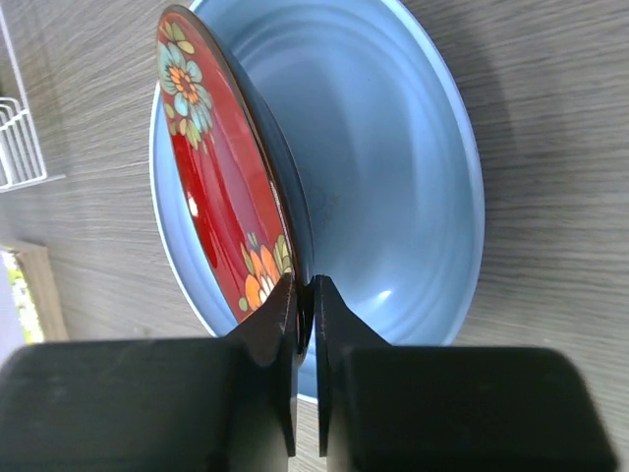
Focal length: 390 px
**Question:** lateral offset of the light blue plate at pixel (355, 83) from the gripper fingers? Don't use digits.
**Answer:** two centimetres right

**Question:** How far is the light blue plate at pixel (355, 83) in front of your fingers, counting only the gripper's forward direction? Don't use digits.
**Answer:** six centimetres

